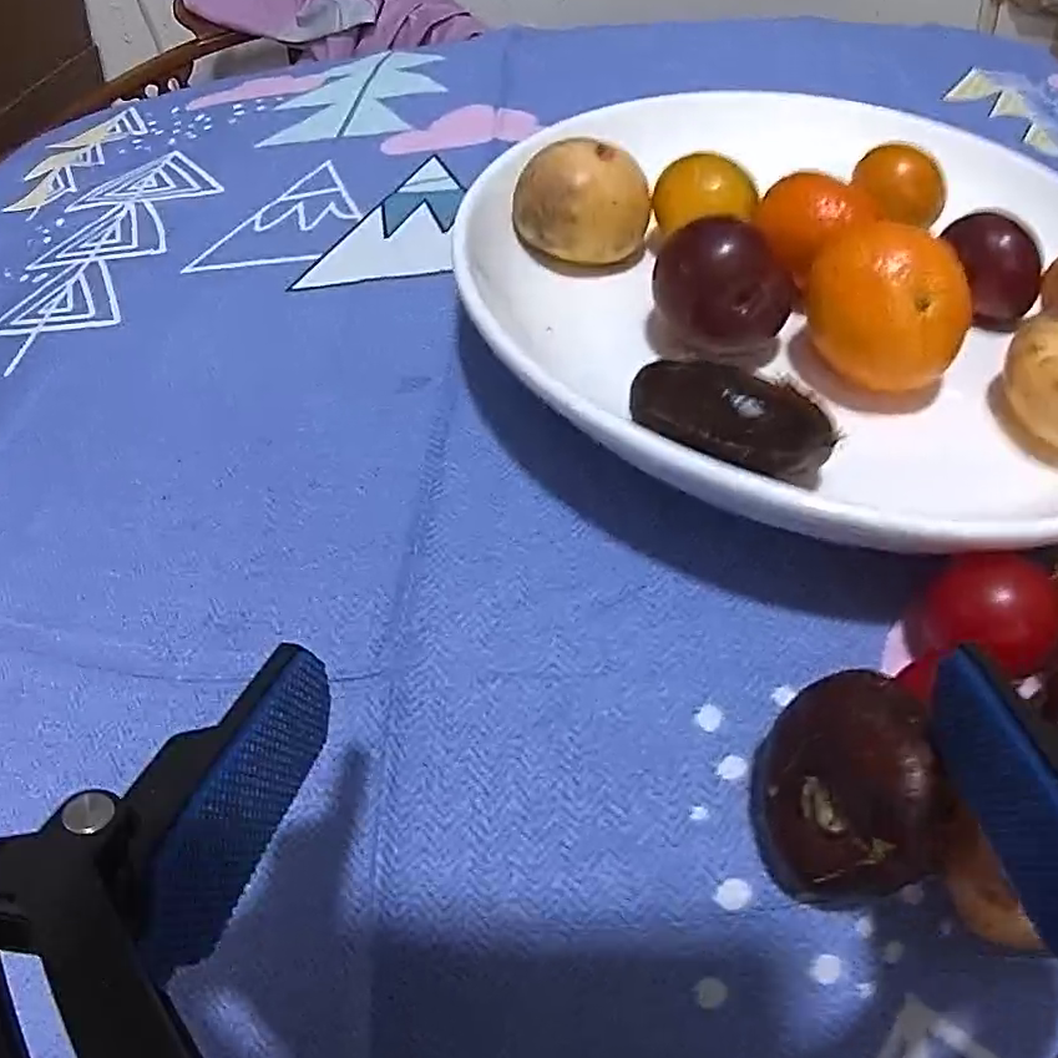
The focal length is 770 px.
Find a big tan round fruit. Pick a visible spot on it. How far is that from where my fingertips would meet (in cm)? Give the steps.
Where the fingertips would meet: at (626, 644), depth ≈ 13.1 cm
Big tan round fruit: at (580, 193), depth ≈ 23.1 cm
Forward = object depth - fingertip depth = 23.1 - 13.1 = 10.0 cm
Right of the fingertips ≈ -1.5 cm
Down from the fingertips ≈ -11.3 cm
Straight-line distance = √(forward² + right² + down²) = √(10.0² + (-1.5)² + (-11.3)²) = 15.2 cm
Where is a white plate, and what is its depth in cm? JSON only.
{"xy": [912, 480], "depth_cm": 19.0}
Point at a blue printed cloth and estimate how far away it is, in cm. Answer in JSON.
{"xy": [511, 986], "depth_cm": 11.2}
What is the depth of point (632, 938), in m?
0.120
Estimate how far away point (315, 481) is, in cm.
19.7
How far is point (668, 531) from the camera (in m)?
0.188
